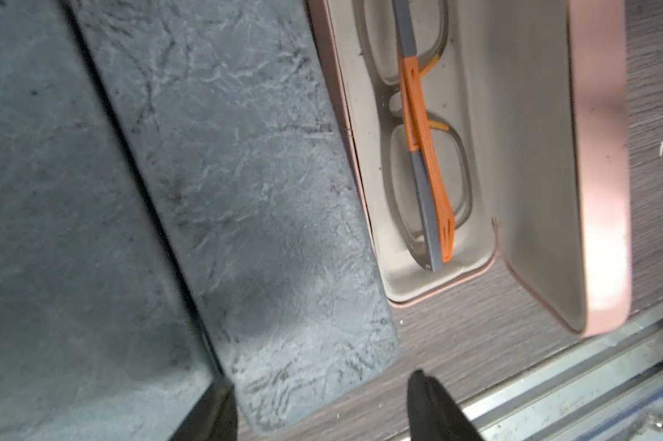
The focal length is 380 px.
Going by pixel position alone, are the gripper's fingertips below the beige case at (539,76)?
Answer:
yes
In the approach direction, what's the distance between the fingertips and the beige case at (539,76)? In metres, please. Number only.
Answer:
0.056
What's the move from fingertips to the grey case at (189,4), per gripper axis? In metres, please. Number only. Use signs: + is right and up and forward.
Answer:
[-0.037, 0.083, 0.058]
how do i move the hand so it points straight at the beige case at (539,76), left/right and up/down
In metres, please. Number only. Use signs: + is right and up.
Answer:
[0.069, 0.064]
